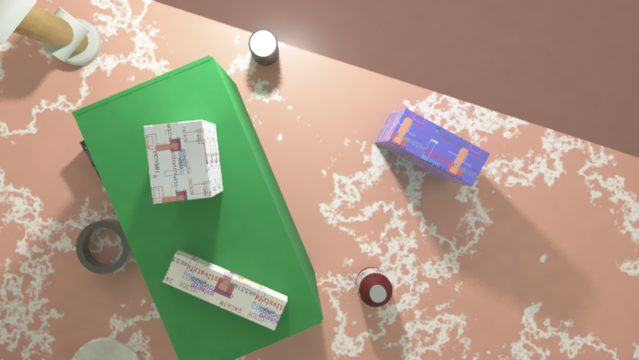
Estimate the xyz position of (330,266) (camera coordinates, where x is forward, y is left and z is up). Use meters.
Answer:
(1.607, -0.022, -0.169)

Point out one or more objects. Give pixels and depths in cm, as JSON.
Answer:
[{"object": "bottle", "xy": [374, 287], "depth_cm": 147.9}, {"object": "can", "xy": [264, 47], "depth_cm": 145.5}, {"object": "box", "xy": [225, 289], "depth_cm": 109.4}]

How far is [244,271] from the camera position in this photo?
1.13 meters

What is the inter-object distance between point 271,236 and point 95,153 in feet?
0.87

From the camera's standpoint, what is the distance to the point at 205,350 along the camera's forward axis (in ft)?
3.73

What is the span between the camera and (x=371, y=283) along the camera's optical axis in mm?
1500

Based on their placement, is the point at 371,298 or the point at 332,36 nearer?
the point at 371,298

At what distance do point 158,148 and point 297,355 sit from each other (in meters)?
0.77

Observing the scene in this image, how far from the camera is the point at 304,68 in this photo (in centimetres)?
159.2

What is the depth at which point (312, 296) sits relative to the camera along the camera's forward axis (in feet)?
3.73

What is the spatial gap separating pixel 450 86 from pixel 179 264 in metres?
1.41

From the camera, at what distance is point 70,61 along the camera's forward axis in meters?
1.54

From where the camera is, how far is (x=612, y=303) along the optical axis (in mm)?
1628

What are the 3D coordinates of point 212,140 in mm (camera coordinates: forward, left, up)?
(1053, 138, 51)

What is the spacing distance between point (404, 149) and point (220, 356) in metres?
0.47

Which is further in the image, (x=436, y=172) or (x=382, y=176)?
(x=382, y=176)

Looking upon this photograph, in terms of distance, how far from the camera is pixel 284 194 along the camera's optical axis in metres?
1.60

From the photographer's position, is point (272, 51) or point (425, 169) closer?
point (272, 51)
